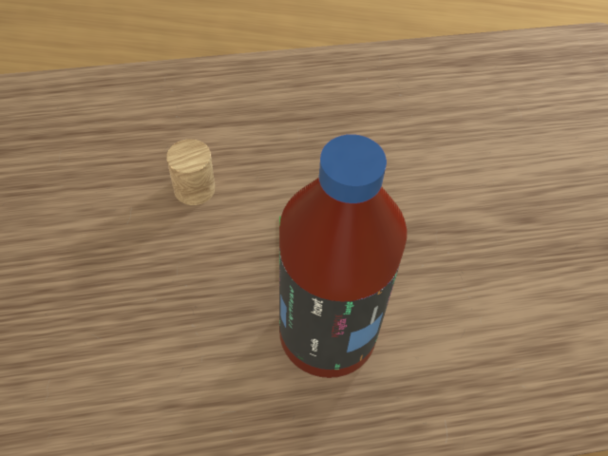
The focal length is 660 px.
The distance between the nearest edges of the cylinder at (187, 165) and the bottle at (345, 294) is 0.11 m.
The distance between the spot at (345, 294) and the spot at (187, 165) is 0.19 m.
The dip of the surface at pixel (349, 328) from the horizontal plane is 90 deg.
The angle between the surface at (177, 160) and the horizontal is 0 deg.
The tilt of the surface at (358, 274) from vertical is 29 deg.
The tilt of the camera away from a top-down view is 33 deg.
